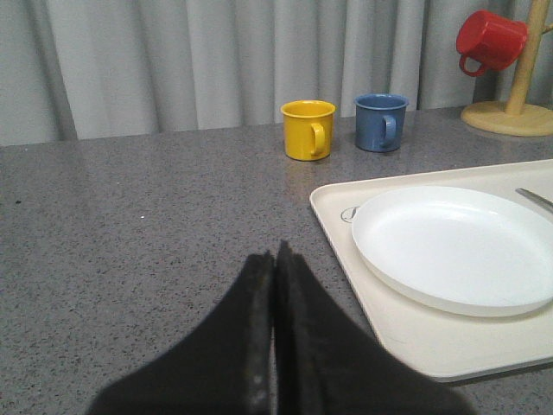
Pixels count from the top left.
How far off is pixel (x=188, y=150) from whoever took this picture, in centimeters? About 65.9 cm.
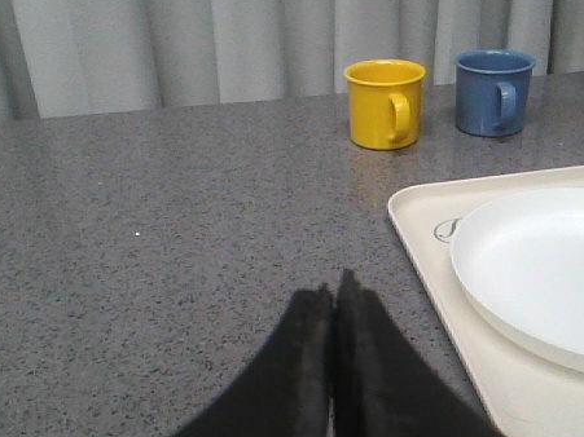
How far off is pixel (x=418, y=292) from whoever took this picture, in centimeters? About 39.9 cm.
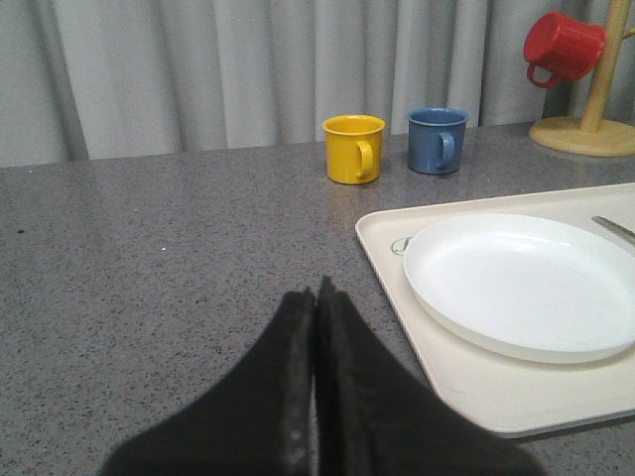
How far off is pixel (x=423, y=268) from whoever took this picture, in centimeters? About 42.2 cm.
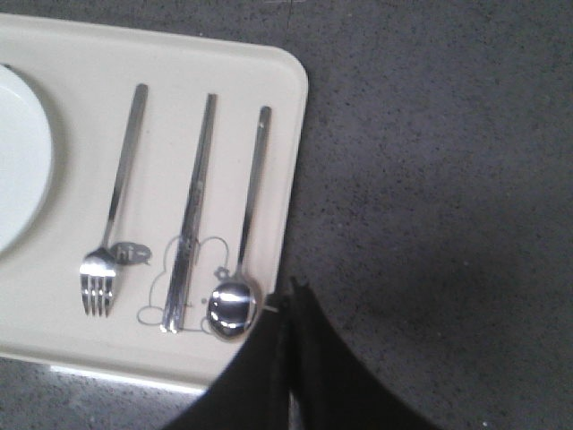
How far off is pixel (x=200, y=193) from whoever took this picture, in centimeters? About 34.2 cm.
